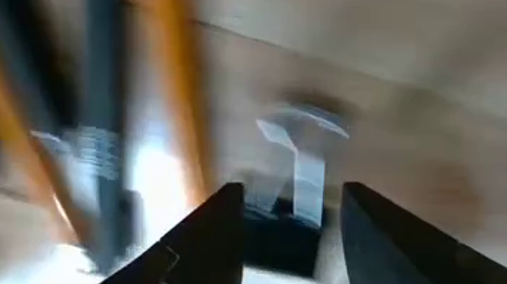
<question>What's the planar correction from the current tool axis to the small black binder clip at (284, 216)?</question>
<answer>left by 2 mm and down by 17 mm</answer>
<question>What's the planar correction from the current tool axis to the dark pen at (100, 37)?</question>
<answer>left by 46 mm and up by 38 mm</answer>
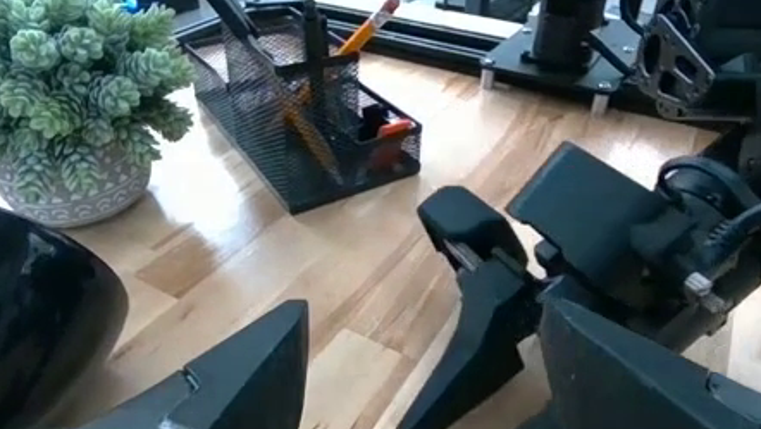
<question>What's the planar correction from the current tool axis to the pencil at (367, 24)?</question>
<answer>left by 21 mm and up by 58 mm</answer>
